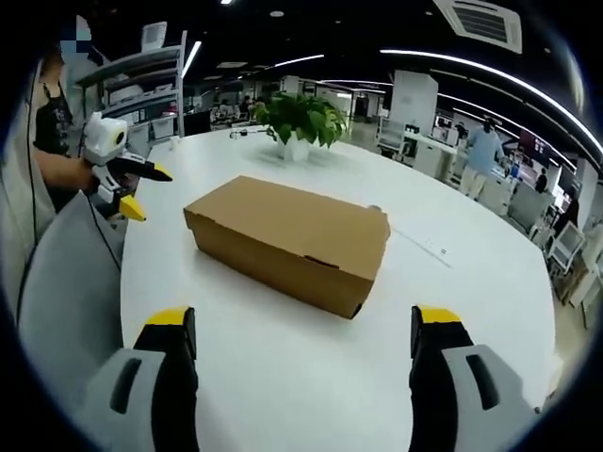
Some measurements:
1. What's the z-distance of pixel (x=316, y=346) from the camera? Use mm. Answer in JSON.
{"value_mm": 210}
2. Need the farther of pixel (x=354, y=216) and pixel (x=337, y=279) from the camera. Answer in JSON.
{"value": "pixel (x=354, y=216)"}
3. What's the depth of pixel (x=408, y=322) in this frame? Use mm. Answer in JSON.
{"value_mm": 233}
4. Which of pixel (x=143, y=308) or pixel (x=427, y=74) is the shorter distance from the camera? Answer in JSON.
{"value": "pixel (x=143, y=308)"}
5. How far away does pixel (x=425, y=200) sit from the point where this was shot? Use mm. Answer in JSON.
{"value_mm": 578}
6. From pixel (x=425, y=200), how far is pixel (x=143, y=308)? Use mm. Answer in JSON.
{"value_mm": 784}
